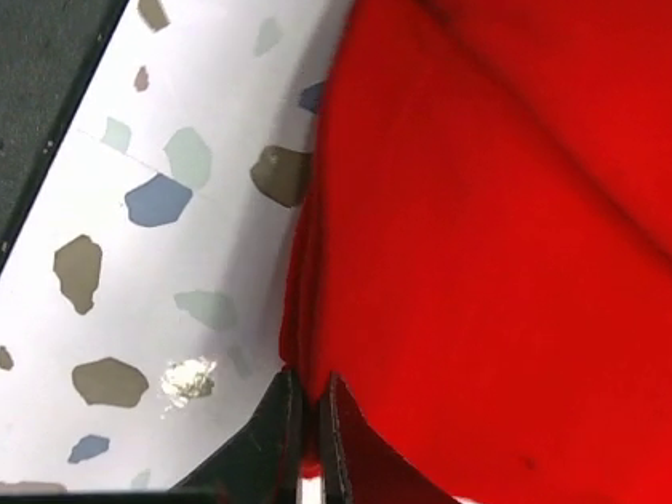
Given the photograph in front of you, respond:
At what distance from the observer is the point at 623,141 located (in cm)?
17.0

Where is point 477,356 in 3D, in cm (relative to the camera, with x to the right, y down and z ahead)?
(4.1, 3.0, 18.1)

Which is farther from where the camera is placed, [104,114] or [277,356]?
[277,356]

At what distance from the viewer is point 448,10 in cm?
15.4

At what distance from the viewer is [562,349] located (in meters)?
0.187

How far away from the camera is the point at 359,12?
0.490 feet

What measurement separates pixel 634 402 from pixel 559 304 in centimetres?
4.6

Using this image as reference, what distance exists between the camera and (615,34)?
16.3cm

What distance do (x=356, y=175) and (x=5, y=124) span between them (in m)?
0.080

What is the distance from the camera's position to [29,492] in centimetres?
16.8

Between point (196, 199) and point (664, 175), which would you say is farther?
point (664, 175)

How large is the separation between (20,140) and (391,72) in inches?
3.41

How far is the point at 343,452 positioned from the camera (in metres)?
0.095

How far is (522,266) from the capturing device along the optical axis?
0.177 meters

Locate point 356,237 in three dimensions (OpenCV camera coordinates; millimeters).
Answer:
(5, -3, 161)

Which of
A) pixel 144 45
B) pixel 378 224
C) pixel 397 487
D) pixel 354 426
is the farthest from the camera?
pixel 378 224

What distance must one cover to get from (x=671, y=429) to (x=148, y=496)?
0.695ft

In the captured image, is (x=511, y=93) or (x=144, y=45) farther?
(x=511, y=93)

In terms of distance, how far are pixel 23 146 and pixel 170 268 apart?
43 millimetres

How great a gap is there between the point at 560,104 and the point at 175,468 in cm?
14.1

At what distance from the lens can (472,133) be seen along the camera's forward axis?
0.165 metres

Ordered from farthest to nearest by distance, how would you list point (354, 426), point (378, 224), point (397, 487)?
point (378, 224)
point (354, 426)
point (397, 487)

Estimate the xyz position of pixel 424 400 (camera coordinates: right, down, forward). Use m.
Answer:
(0.025, 0.043, 0.178)
